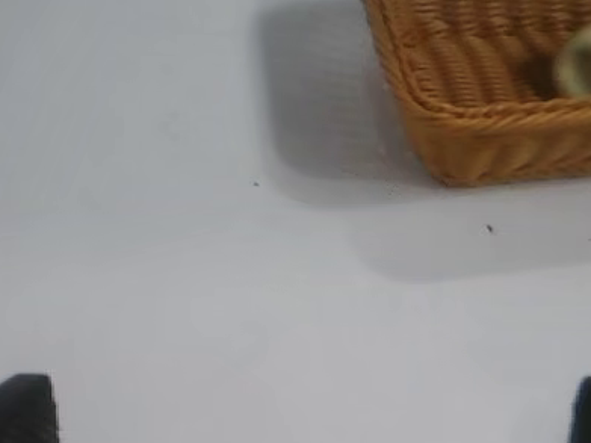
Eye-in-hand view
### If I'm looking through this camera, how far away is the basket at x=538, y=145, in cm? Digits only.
39.0

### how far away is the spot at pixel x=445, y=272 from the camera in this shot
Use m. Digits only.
0.398

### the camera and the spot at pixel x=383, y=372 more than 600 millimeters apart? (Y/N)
N.

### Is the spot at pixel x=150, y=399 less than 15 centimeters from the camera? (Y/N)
N.

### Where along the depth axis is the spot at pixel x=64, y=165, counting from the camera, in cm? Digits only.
45.5

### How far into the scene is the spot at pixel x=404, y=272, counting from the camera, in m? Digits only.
0.399

